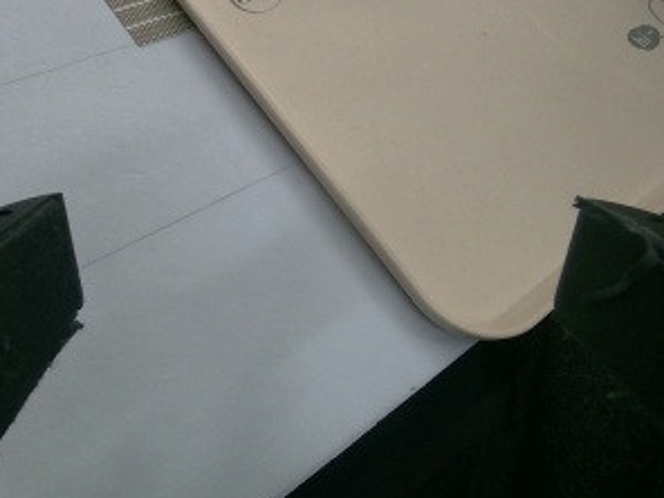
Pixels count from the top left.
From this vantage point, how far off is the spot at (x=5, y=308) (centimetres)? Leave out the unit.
6.5

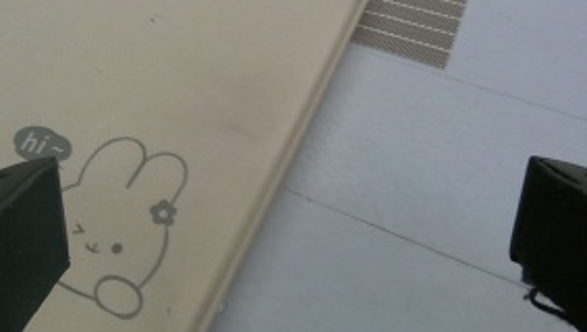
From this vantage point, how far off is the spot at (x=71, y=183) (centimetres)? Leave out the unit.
19.5

